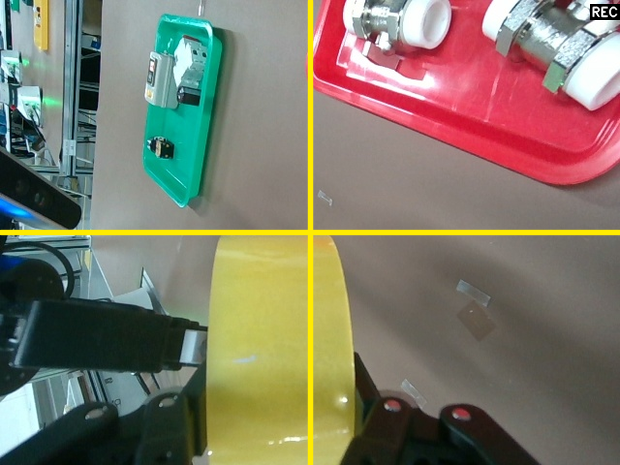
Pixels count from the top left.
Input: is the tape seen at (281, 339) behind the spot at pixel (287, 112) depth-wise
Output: No.
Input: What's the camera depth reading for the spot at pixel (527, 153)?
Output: 27.4cm.
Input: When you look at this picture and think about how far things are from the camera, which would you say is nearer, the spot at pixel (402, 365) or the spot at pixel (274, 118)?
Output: The spot at pixel (402, 365).
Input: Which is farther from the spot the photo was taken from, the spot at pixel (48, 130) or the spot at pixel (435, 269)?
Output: The spot at pixel (48, 130).
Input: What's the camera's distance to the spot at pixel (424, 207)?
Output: 36.8cm.
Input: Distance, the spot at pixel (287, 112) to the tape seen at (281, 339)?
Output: 44.1cm.
